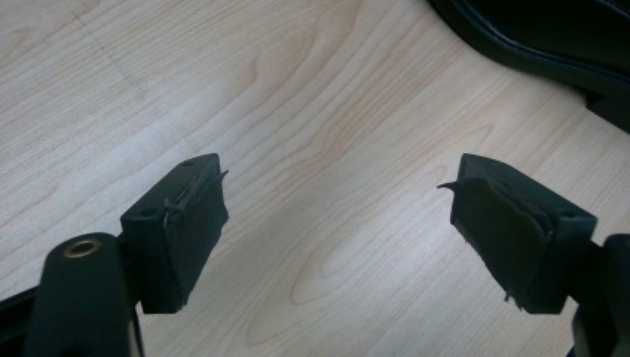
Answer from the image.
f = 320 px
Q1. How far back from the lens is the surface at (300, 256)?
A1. approximately 18.2 cm

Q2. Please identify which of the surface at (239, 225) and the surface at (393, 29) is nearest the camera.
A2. the surface at (239, 225)

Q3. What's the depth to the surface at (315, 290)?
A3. approximately 17.8 cm

